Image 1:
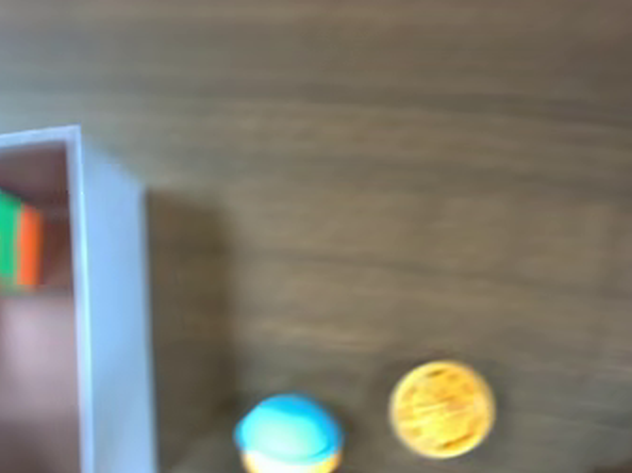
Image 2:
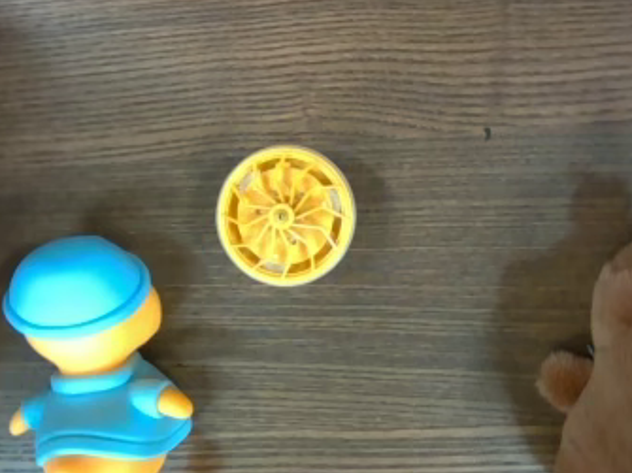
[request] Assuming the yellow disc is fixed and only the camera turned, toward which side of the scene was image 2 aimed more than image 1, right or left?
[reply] right
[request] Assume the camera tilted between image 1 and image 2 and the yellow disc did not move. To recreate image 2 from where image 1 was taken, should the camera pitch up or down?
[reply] down
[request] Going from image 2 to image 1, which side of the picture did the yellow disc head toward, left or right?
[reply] right
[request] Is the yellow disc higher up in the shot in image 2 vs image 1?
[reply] yes
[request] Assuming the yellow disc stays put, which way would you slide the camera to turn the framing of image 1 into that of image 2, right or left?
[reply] right
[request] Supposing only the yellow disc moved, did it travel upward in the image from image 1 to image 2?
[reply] yes
